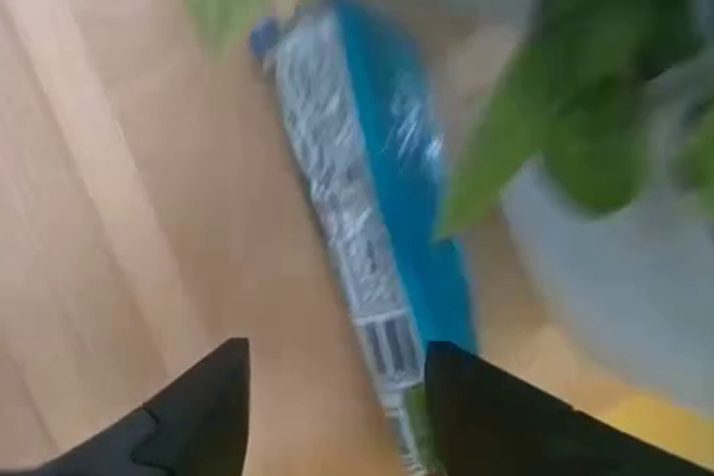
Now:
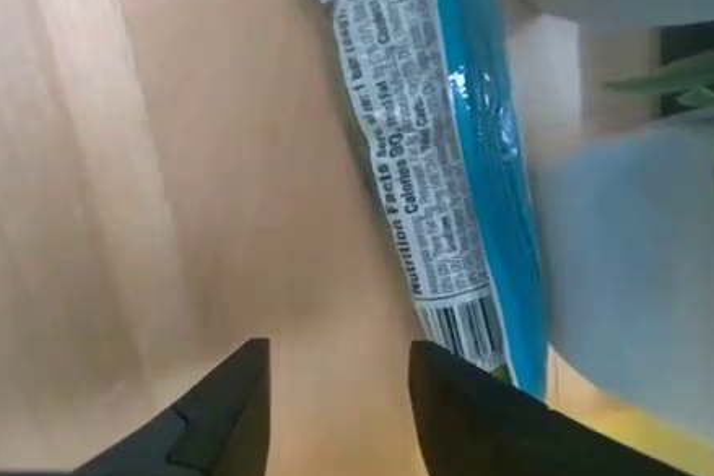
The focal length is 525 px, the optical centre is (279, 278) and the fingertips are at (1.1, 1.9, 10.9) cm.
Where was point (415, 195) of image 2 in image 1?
[345, 223]
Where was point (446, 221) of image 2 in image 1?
[370, 245]
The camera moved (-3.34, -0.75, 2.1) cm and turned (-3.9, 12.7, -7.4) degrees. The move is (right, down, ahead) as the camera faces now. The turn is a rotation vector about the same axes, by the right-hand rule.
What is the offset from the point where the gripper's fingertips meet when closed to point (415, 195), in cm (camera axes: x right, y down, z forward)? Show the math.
In image 1: (345, 223)
Lens distortion: small
With the camera's turn undone = (345, 223) rotated by (3.9, -12.7, 7.4) degrees = (237, 188)
Disparity in x = 237 − 415 = -178 px
Pixels from centre = 237 − 279 = -42 px
Depth = (focal length × move right − pixels from centre × move ahead) / disparity = (525 × (-3.34) − (-42) × 2.1) / (-178) = (-1753.5 − (-88.2)) / (-178) = -1665.3 / (-178) = 9.4 cm
Right of the camera = (x − centre x) × depth / focal length = (415 − 279) × 9.4 / 525 = 2.4 cm
Down from the camera = (y − centre y) × depth / focal length = (195 − 278) × 9.4 / 525 = -1.5 cm
From the fingertips = (right, down, depth) − fingertips = (2.4, -1.5, 9.4) − (1.1, 1.9, 10.9) = (1.3, -3.4, -1.5) cm
Is that point where the fingertips would close? no
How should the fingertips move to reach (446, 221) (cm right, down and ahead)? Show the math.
In image 1: (370, 245)
Lens distortion: small
With the camera's turn undone = (370, 245) rotated by (3.9, -12.7, 7.4) degrees = (259, 214)
Disparity in x = 259 − 446 = -187 px
Pixels from centre = 259 − 279 = -20 px
Depth = (focal length × move right − pixels from centre × move ahead) / disparity = (525 × (-3.34) − (-20) × 2.1) / (-187) = (-1753.5 − (-42)) / (-187) = -1711.5 / (-187) = 9.2 cm
Right of the camera = (x − centre x) × depth / focal length = (446 − 279) × 9.2 / 525 = 2.9 cm
Down from the camera = (y − centre y) × depth / focal length = (221 − 278) × 9.2 / 525 = -1.0 cm
From the fingertips = (right, down, depth) − fingertips = (2.9, -1.0, 9.2) − (1.1, 1.9, 10.9) = (1.8, -2.9, -1.7) cm
Is that point where the fingertips would close? no
